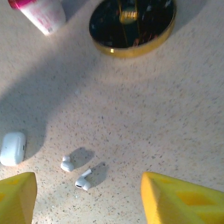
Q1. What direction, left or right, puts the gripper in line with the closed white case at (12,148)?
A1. left

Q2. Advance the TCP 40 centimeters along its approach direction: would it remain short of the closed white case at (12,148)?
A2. no

